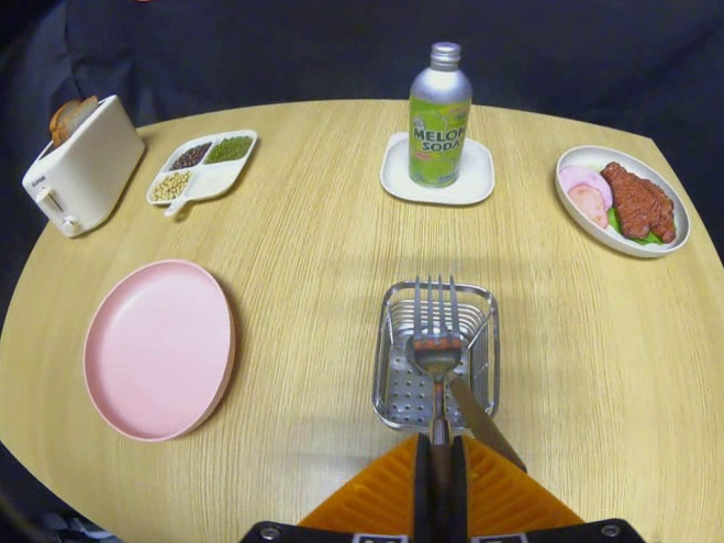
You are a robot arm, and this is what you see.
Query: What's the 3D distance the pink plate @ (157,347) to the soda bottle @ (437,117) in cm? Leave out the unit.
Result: 37.9
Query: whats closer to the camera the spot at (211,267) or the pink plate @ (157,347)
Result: pink plate @ (157,347)
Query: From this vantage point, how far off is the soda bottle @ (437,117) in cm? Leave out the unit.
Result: 30.7
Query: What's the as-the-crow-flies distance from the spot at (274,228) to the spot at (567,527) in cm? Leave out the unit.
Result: 40.4
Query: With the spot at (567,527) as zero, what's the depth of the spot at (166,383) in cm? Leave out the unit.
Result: 25.2
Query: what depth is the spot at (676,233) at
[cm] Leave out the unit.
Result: 30.5
